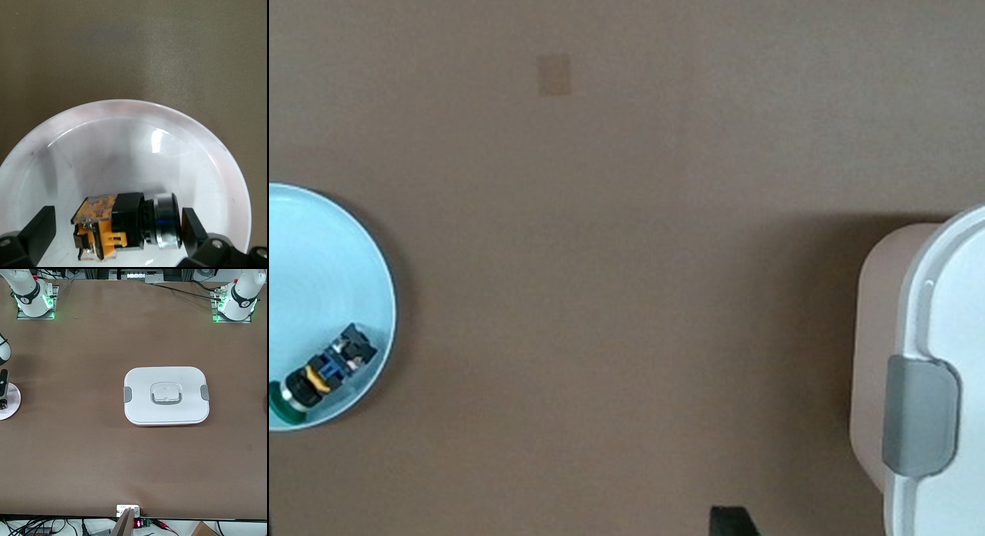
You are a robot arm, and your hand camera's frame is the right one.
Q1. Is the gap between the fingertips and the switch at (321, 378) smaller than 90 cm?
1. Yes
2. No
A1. 1

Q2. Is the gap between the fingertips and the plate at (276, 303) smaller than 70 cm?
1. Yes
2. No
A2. 1

